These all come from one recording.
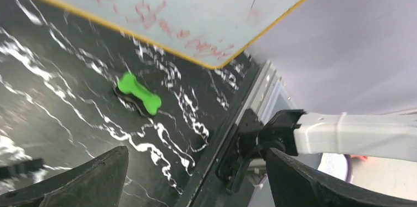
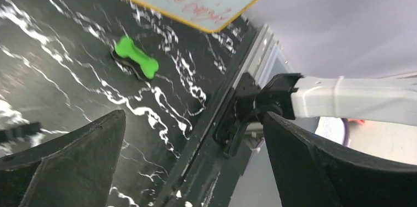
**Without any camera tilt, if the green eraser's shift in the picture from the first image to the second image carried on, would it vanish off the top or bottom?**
top

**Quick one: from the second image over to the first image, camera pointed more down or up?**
up

